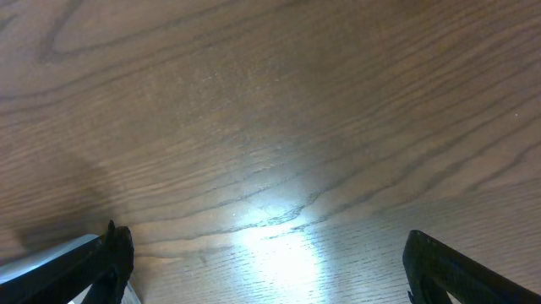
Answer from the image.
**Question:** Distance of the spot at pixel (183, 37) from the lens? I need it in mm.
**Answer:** 236

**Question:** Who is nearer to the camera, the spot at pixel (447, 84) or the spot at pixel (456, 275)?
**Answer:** spot at pixel (456, 275)

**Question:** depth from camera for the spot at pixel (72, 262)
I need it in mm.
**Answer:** 68

